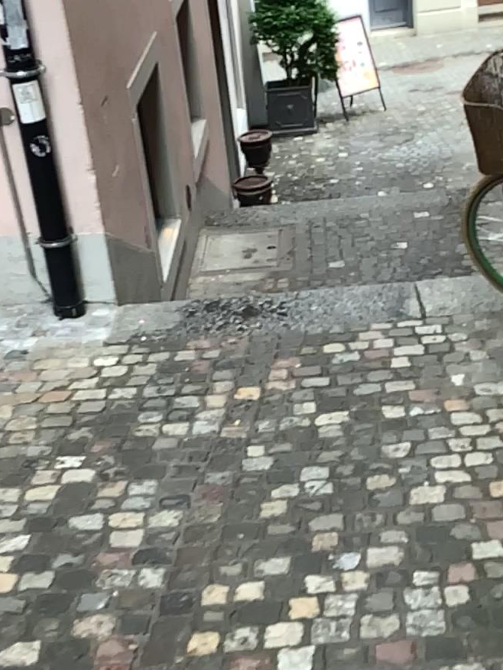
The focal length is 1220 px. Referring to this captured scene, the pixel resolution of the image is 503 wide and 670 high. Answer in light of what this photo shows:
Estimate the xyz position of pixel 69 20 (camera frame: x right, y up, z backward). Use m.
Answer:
(-0.69, 1.20, -4.69)

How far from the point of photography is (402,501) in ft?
10.8

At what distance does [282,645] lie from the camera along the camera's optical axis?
2739 millimetres

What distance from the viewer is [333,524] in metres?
3.22

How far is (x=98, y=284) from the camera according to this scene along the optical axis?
5019 mm

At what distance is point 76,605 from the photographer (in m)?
2.99

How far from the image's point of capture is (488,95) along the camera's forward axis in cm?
425

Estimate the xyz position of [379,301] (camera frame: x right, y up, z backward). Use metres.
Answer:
(0.52, 0.14, -4.87)

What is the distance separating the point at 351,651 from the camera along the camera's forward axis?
269 centimetres

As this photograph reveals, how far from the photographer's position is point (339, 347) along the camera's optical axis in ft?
14.6

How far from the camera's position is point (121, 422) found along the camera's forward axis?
4001mm
